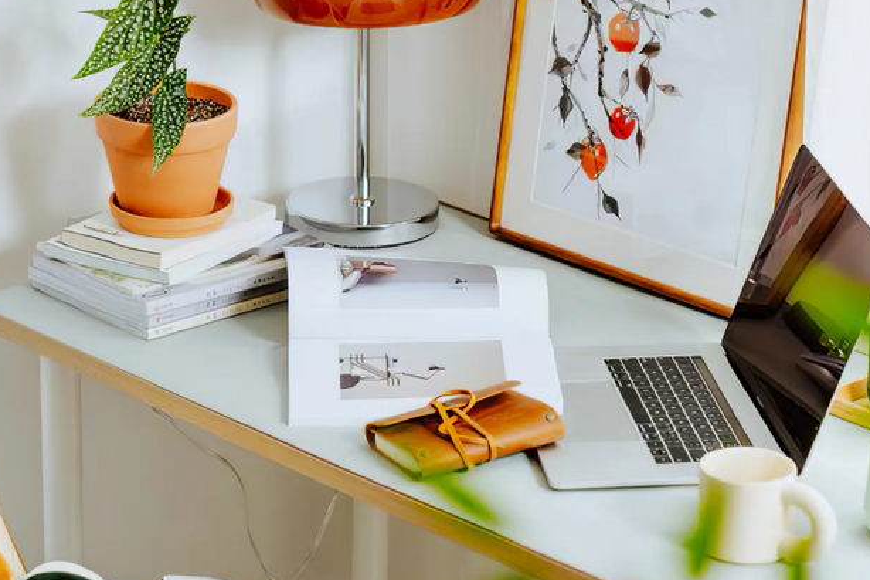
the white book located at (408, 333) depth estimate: 2.05 metres.
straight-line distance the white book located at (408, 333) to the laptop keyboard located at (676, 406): 0.30 metres.
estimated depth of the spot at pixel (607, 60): 2.24 metres.
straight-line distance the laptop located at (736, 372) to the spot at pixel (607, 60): 0.41 metres.
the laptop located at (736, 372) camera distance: 2.01 metres.
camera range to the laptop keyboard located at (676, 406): 1.94 metres.
